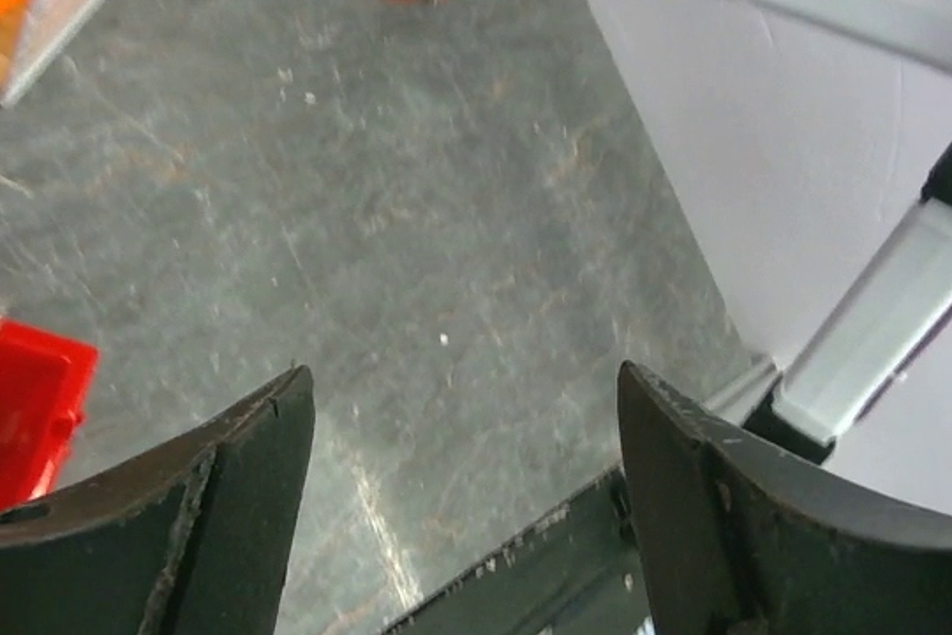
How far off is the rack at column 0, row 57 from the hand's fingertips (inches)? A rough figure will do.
14in
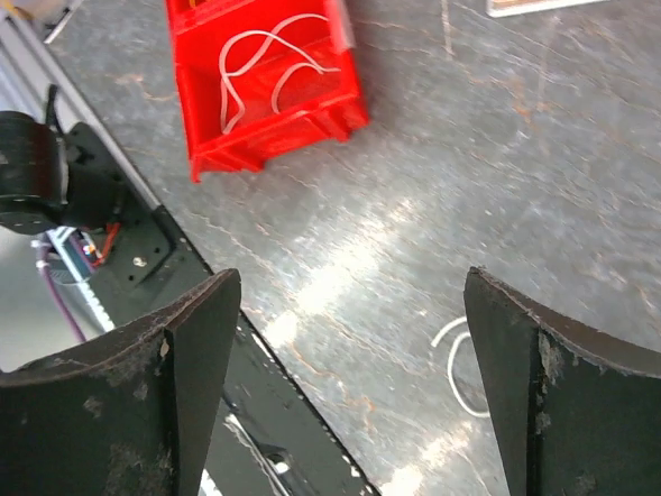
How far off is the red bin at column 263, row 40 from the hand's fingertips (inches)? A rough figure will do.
12in
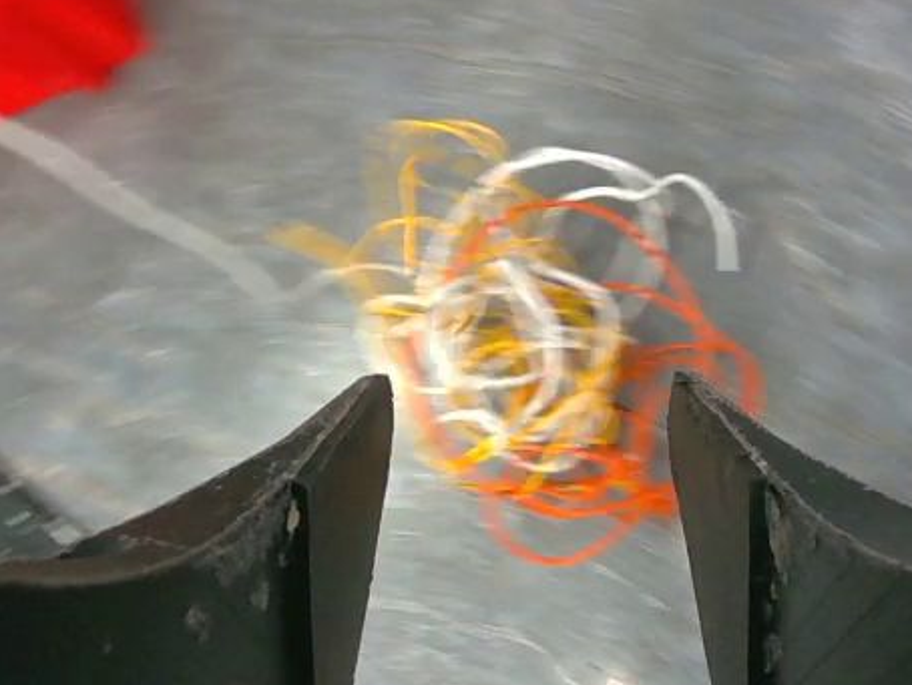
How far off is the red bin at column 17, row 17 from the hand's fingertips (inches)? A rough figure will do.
10in
